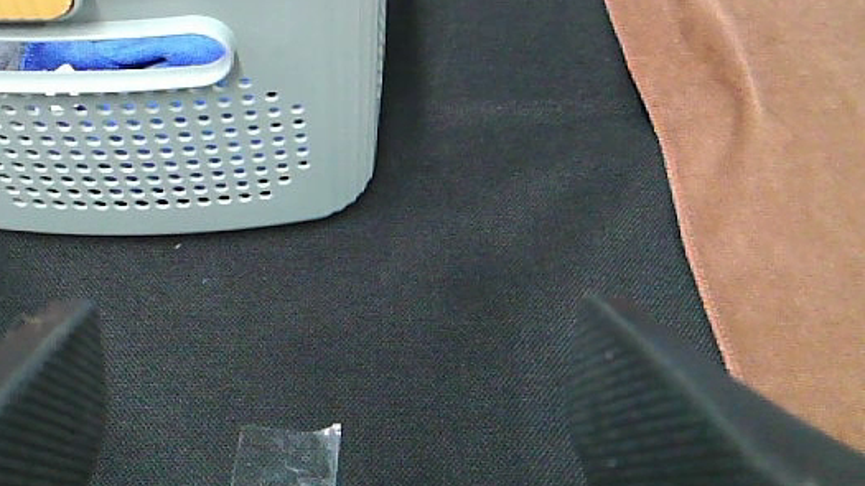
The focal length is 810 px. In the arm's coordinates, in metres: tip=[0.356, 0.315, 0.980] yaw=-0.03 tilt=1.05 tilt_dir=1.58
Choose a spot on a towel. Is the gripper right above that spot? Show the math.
Towel: at (742, 65)
Going straight down, the gripper lands: below the image
Gap right in the image ≈ 0.228 m
Gap up in the image ≈ 0.290 m
Image right, in the arm's axes = (cos(yaw), sin(yaw)) = (cos(-0.03), sin(-0.03)) = (1.000, -0.030)
Image up, in the arm's axes = (-sin(yaw), cos(yaw)) = (0.030, 1.000)
Move = gap right × image right + gap up × image up = 0.228 × (1.000, -0.030) + 0.290 × (0.030, 1.000) = (0.237, 0.283) m
Target = tip + move = (0.356, 0.315) + (0.237, 0.283) = (0.593, 0.598) m
Length of the move = √(0.237² + 0.283²) = 0.369 m
Lined up (within 0.02 m)? 0.369 ≥ 0.02, so no
